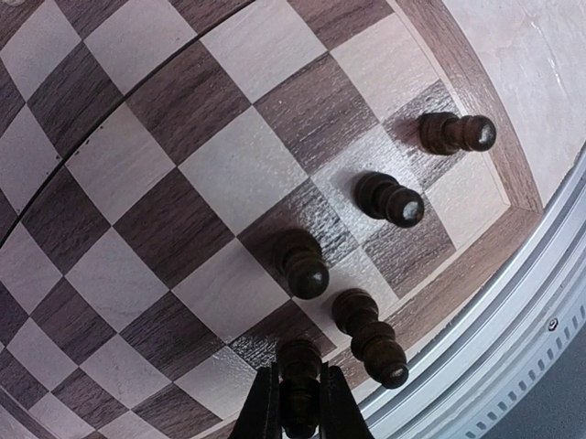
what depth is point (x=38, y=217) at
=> Maybe 3.6 in.
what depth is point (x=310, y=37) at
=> Maybe 3.7 in.
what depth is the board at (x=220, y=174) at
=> Maybe 3.9 in.
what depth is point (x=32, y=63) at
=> Maybe 3.1 in.
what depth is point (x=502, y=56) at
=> Maybe 5.1 in.
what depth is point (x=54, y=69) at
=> Maybe 3.2 in.
